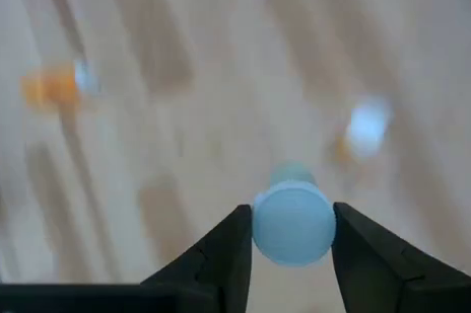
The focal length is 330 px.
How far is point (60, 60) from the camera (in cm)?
31.8
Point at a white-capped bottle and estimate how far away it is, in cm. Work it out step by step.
Pixel: (292, 222)
Opposite edges: (253, 214), (334, 214)
Span in pixels = 334 − 253 = 81 px
Actual span ≈ 2.3 cm
Distance = focal length × actual span ÷ span in pixels = 330 × 2.3 ÷ 81 = 9.4 cm
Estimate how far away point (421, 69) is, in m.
0.29
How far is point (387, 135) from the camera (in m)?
0.29
